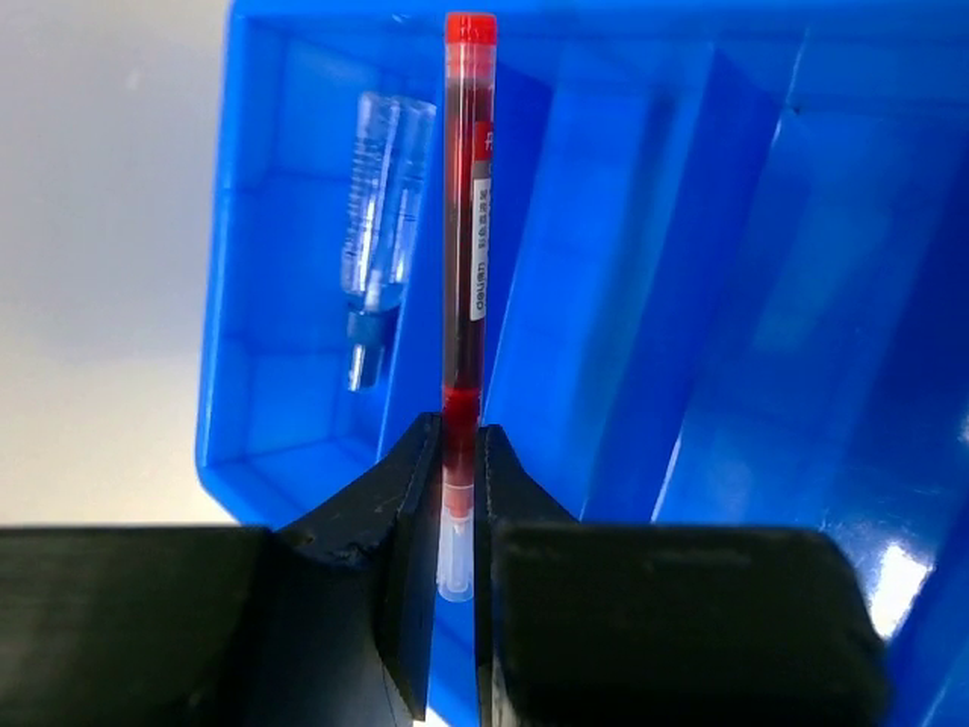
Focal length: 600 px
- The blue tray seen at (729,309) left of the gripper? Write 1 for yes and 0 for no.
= 0
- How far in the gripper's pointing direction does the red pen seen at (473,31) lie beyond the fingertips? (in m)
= 0.029
